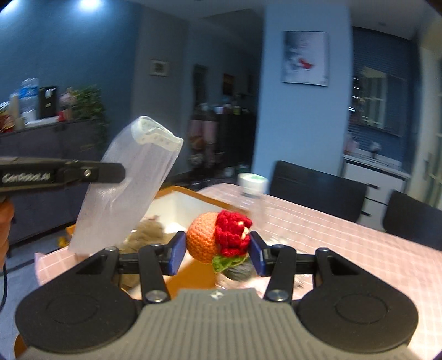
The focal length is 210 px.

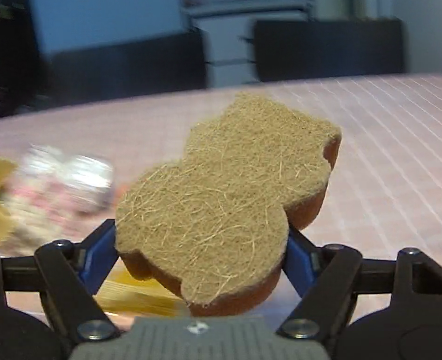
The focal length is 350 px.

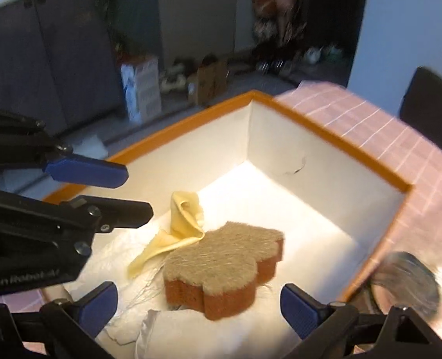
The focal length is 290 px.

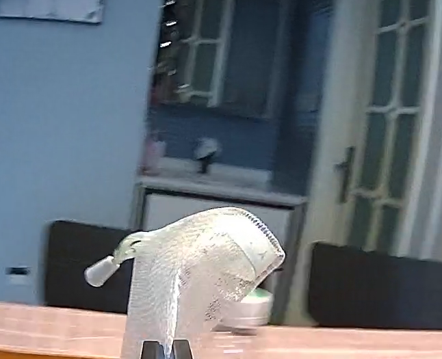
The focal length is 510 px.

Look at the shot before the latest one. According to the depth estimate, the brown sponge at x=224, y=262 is 219 mm from the camera.
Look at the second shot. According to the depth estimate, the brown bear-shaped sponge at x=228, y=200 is 122 mm from the camera.
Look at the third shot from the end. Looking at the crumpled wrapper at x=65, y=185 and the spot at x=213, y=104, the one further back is the spot at x=213, y=104.
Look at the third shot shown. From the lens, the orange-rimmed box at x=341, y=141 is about 280 mm away.
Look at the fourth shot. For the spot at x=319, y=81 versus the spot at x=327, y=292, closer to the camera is the spot at x=327, y=292.
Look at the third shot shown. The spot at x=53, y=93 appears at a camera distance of 1417 mm.
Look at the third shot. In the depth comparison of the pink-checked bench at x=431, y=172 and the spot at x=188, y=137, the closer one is the spot at x=188, y=137.
